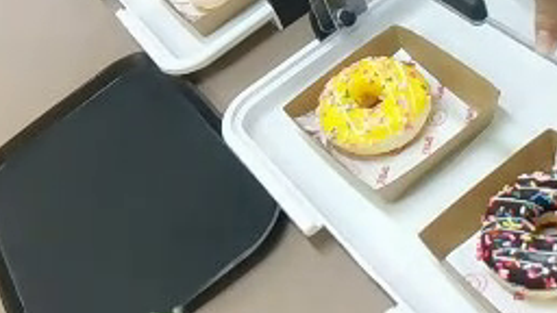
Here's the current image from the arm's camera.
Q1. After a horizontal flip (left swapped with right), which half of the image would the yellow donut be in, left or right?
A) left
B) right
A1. A) left

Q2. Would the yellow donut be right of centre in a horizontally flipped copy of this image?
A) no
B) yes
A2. A) no

